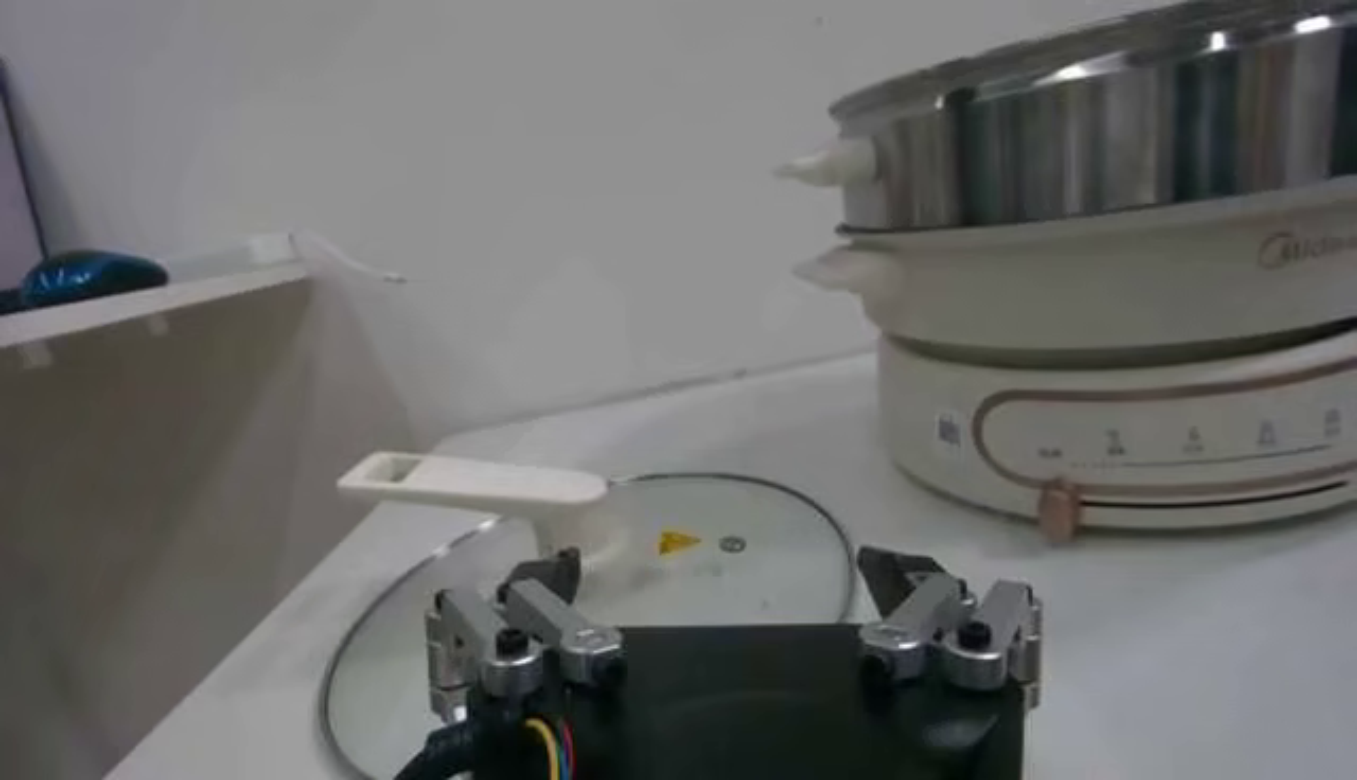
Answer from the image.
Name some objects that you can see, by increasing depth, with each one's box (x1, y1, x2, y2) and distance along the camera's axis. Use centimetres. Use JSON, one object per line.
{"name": "stainless steel steamer pot", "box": [793, 0, 1357, 233], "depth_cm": 25.8}
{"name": "white electric cooker", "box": [780, 0, 1357, 538], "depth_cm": 28.6}
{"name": "glass pot lid", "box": [318, 475, 857, 780], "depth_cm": 37.4}
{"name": "blue computer mouse", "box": [21, 250, 170, 307], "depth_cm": 51.9}
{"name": "white wall shelf", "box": [0, 233, 307, 367], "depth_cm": 68.2}

